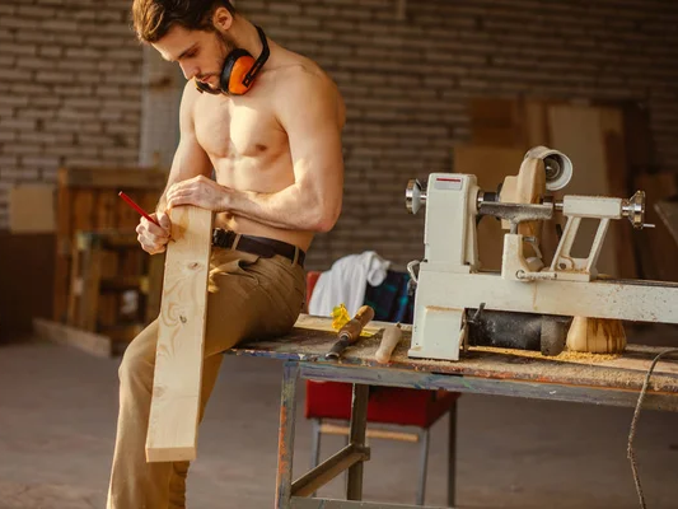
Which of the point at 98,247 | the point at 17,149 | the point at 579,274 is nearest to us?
the point at 579,274

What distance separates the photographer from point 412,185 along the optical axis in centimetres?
287

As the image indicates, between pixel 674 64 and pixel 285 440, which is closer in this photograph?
pixel 285 440

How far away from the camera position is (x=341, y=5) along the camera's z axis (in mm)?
9806

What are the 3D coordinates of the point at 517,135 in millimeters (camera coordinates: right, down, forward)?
(1620, -1082, 10151)

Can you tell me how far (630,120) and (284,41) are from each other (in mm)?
3351

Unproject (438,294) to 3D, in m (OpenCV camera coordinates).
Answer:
(0.25, 0.10, 2.86)

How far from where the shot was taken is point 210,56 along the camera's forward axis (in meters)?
3.20

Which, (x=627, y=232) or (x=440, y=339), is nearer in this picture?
(x=440, y=339)

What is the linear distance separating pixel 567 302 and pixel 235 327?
863 mm

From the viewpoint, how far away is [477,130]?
10.2m

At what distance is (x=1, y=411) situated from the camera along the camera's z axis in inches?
237

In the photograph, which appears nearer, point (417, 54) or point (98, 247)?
point (98, 247)

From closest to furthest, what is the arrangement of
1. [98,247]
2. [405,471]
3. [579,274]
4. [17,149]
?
[579,274], [405,471], [98,247], [17,149]

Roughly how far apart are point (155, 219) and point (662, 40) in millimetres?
8676

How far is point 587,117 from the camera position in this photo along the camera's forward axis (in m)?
10.3

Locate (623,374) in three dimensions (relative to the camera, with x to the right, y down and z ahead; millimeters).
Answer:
(697, 294, 2736)

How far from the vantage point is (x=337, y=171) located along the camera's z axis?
10.5ft

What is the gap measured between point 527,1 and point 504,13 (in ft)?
0.81

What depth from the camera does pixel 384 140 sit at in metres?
10.1

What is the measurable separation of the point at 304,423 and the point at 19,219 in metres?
4.25

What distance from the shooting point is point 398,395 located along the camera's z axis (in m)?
4.27

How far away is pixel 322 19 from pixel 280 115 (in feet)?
22.2
